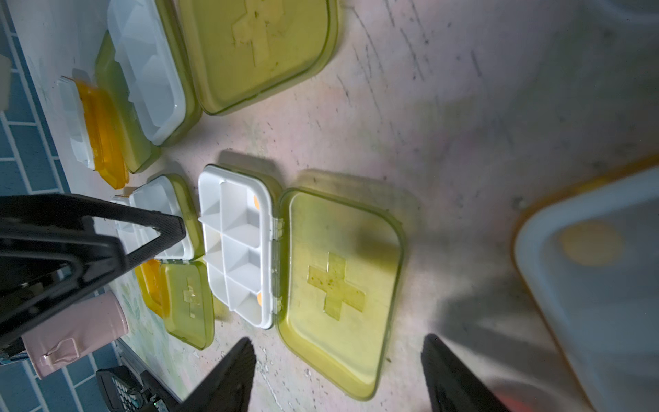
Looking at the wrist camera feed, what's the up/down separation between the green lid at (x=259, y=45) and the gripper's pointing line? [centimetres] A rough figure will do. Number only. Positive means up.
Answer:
11
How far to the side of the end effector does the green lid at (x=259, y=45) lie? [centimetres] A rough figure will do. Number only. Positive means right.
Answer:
-4
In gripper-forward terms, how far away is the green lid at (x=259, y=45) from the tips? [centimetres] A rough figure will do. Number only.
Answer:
8
